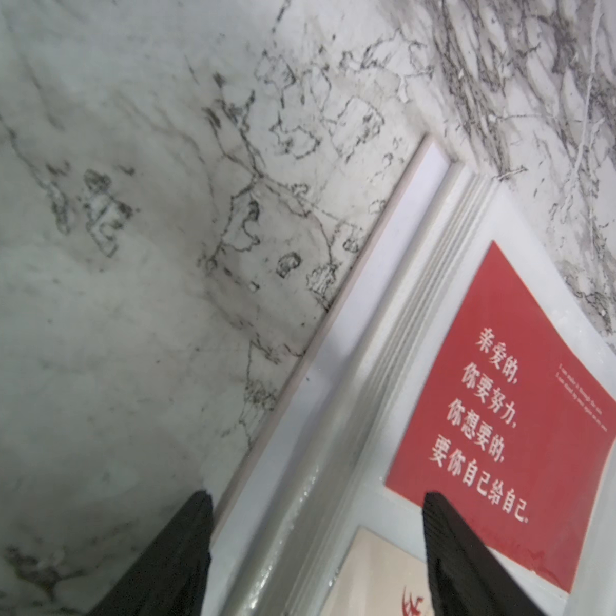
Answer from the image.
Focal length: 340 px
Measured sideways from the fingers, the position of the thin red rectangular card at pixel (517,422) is 9.0 cm to the right.
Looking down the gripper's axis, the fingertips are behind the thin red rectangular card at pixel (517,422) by 5.2 cm.
